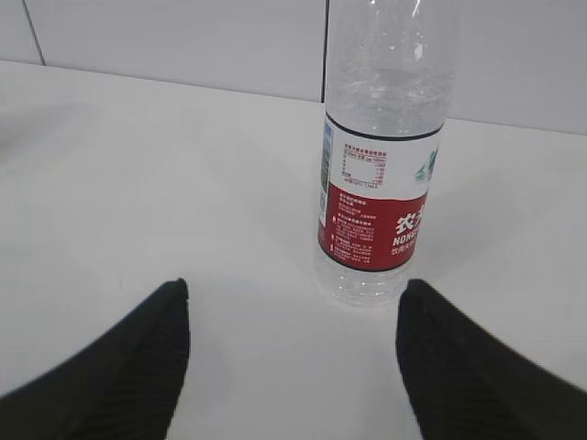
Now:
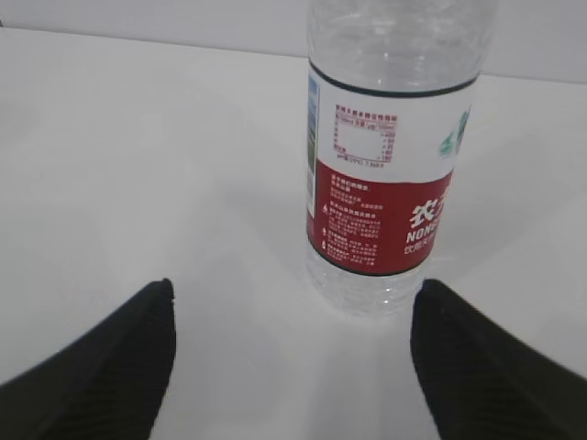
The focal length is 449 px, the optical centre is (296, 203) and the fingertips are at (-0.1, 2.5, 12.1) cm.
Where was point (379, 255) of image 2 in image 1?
[373, 254]
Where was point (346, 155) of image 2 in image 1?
[350, 179]
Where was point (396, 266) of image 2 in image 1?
[386, 264]
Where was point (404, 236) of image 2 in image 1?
[392, 240]
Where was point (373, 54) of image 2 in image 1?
[371, 111]
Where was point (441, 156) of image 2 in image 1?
[417, 181]
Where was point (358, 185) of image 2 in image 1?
[358, 201]
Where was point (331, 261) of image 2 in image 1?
[337, 260]
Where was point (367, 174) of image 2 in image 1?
[365, 193]
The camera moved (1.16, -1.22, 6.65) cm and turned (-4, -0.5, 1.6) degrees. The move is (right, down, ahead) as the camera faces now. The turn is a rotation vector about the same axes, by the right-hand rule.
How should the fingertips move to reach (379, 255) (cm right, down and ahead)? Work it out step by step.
In image 1: (373, 254)
Lens distortion: small
With the camera's turn undone = (373, 254) rotated by (4, 0.5, -1.6) degrees = (378, 220)
Shift in y = 220 - 255 = -35 px
Pixels from centre = 220 - 203 = 17 px
Depth = (focal length * move down - pixels from centre * move ahead) / shift = (449 * (-1.22) - 17 * 6.65) / (-35) = (-547.78 - 113.05) / (-35) = -660.83 / (-35) = 18.9 cm
Right of the camera = (x - centre x) * depth / focal length = (379 - 296) * 18.9 / 449 = 3.5 cm
Down from the camera = (y - centre y) * depth / focal length = (255 - 203) * 18.9 / 449 = 2.2 cm
Offset = (right, down, depth) - fingertips = (3.5, 2.2, 18.9) - (-0.1, 2.5, 12.1) = (3.6, -0.3, 6.8) cm
Between the fingers? no
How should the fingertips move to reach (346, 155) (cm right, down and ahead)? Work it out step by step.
In image 1: (350, 179)
Lens distortion: small
With the camera's turn undone = (350, 179) rotated by (4, 0.5, -1.6) degrees = (353, 146)
Shift in y = 146 - 155 = -9 px, too small to triangulate
Depth by eye ~ 16.9 cm
Right of the camera = (x - centre x) * depth / focal length = (346 - 296) * 16.9 / 449 = 1.9 cm
Down from the camera = (y - centre y) * depth / focal length = (155 - 203) * 16.9 / 449 = -1.8 cm
Offset = (right, down, depth) - fingertips = (1.9, -1.8, 16.9) - (-0.1, 2.5, 12.1) = (2.0, -4.3, 4.8) cm
Between the fingers? no
